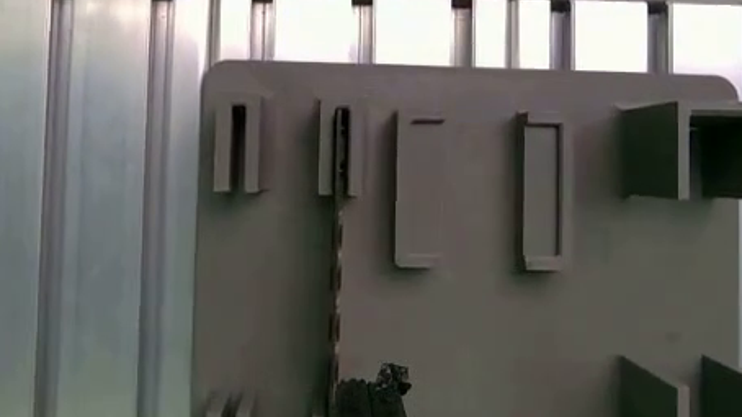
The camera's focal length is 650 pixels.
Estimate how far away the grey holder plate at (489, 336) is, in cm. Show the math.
Physical size ~ 20.8 cm
Edge pixels: (196, 279), (738, 296)
Apparent size = sqrt((738 - 196)**2 + (296 - 279)**2) = 542 px
Distance = focal length * physical size / apparent size = 650 * 20.8 / 542 = 24.9 cm
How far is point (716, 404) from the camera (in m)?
0.234
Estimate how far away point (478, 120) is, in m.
0.248
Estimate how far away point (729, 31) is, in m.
0.259
